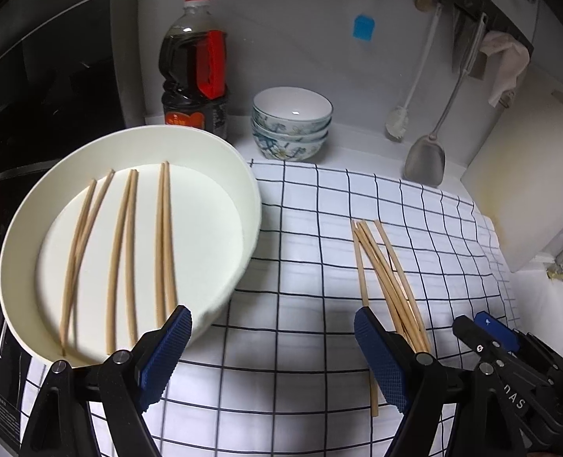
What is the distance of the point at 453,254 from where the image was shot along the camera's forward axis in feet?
1.01

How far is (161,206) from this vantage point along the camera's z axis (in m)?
0.25

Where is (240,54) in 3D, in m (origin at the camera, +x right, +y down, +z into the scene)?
(-0.063, -0.280, 0.309)

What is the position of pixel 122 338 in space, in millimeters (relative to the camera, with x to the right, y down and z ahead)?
(-134, 90, 155)

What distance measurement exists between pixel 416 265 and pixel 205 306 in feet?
0.87

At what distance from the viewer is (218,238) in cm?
23.7

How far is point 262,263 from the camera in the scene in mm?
253

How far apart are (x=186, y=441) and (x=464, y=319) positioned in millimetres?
248

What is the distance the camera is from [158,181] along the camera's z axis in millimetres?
273

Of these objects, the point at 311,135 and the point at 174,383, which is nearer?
the point at 174,383

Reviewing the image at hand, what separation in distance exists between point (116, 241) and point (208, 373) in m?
0.16

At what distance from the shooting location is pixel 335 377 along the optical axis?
187mm

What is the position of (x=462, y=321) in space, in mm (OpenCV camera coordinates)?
(147, 71, 143)

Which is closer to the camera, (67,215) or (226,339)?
(226,339)

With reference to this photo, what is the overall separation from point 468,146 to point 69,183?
757 millimetres

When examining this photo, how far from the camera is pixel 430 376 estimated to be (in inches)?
2.25

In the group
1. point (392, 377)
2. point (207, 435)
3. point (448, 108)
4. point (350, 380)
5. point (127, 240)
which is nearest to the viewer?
point (392, 377)

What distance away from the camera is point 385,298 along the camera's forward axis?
247 millimetres

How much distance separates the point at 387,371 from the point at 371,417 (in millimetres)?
160

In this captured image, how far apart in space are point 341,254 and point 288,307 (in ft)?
0.31

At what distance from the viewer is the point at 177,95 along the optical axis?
0.27 metres

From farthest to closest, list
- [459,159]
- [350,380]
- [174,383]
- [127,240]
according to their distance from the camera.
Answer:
[459,159], [127,240], [350,380], [174,383]
